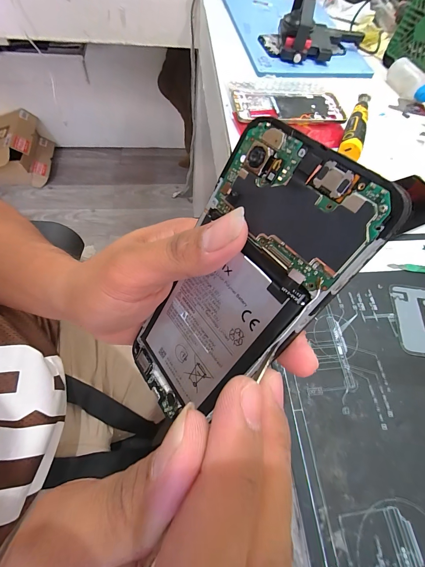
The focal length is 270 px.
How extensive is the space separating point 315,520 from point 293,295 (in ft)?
0.607

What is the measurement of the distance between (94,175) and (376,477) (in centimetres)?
155.3

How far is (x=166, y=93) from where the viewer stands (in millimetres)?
1211

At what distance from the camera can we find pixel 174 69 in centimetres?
108.0

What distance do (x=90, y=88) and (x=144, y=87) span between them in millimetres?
234

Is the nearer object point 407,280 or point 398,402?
point 398,402

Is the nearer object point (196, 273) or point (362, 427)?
point (196, 273)

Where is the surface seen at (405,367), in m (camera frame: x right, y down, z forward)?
(0.174, 0.076, 0.242)

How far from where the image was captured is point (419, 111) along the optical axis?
444 mm

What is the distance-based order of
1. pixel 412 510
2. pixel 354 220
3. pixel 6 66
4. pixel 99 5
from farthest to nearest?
pixel 6 66
pixel 99 5
pixel 412 510
pixel 354 220

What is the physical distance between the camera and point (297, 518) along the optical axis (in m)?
0.192

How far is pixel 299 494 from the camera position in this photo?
0.194 meters

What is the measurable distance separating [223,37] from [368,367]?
0.762m

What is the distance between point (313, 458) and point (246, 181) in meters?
0.207

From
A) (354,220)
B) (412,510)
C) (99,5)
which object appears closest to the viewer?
(354,220)

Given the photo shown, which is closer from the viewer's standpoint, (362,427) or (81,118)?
(362,427)

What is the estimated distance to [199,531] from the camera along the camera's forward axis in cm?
6.0

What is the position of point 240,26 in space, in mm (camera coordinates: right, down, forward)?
(56, -512, 535)

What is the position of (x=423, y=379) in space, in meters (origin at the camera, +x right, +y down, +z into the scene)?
(0.187, 0.085, 0.239)

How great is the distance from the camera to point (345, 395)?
8.94 inches

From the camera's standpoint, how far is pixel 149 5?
62.9cm

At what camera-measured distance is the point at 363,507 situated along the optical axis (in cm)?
19.2

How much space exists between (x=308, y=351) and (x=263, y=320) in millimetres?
22
